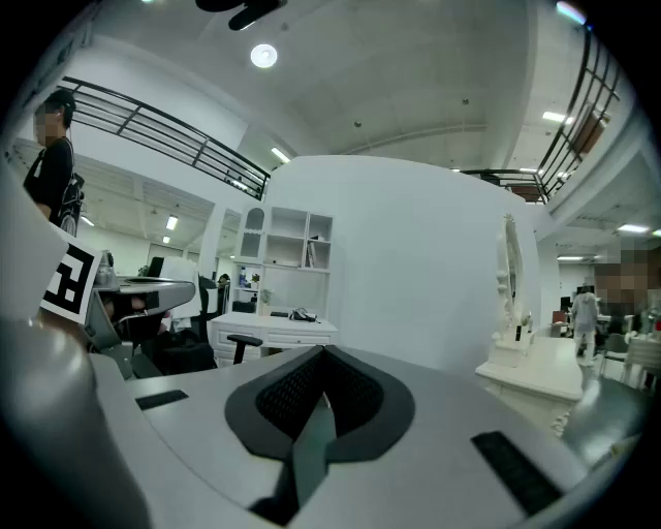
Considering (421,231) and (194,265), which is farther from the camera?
(421,231)

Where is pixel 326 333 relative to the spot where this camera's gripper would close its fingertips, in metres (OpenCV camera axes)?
(0.001, 0.448, 1.068)

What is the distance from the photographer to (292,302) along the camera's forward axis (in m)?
2.130

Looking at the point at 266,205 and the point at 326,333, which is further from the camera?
the point at 266,205

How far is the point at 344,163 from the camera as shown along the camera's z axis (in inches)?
83.57

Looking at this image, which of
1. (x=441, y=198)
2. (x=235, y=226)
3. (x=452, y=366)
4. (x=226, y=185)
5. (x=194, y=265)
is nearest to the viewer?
(x=194, y=265)

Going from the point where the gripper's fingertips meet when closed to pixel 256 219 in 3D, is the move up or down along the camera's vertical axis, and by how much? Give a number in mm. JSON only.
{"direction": "up", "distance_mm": 573}

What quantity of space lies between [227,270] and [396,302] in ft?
20.784

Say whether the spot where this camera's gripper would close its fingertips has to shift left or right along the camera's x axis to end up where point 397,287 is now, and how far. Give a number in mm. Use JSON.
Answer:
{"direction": "right", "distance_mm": 706}

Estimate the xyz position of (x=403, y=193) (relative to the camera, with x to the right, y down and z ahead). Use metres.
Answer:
(0.868, -0.870, 1.585)

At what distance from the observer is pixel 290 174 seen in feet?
9.297

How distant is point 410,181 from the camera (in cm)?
155.3

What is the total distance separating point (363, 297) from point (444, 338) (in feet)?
2.988

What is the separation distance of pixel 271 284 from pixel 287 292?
379mm

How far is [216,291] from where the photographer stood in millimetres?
1691

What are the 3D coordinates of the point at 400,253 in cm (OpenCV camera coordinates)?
(75.1, -16.3, 152.4)

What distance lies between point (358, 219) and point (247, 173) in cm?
291.6

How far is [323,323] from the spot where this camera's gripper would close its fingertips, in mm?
1361

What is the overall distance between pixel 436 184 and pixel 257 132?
15.661 ft

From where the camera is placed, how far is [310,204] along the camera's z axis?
2.336 meters

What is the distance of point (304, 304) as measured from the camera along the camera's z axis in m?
2.031

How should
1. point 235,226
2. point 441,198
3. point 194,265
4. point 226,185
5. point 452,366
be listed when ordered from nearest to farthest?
point 194,265 < point 452,366 < point 441,198 < point 226,185 < point 235,226

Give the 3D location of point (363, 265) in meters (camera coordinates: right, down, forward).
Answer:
(0.395, -0.049, 1.716)

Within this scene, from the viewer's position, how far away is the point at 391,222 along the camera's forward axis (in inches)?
63.57

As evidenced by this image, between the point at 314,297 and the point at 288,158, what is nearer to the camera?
the point at 314,297

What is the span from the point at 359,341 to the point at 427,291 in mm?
865

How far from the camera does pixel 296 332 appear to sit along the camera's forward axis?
1123mm
